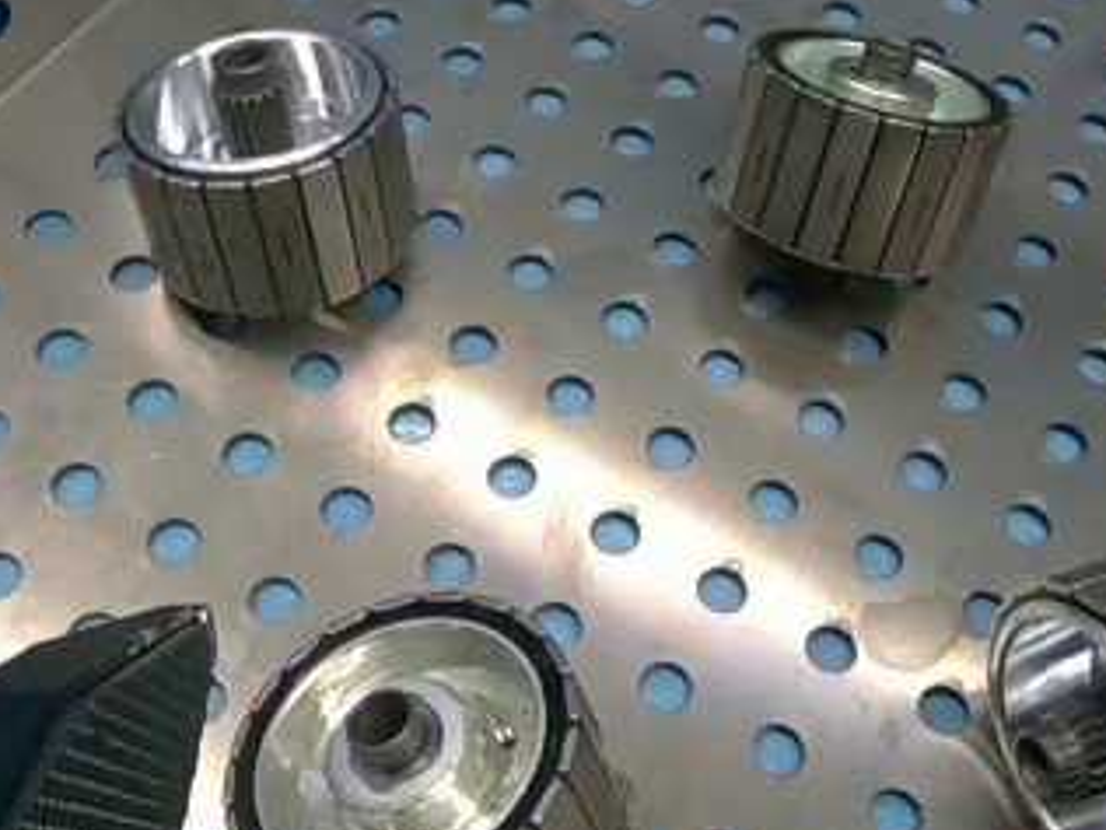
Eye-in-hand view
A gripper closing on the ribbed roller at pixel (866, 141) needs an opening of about 3.6 cm.
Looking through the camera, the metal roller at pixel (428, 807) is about 13.8 cm away.
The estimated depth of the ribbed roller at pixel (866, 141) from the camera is 18.8 cm.
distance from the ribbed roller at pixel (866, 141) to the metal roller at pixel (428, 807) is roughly 10.8 cm
